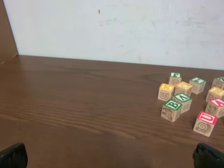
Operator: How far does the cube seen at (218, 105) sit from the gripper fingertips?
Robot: Something like 340 mm.
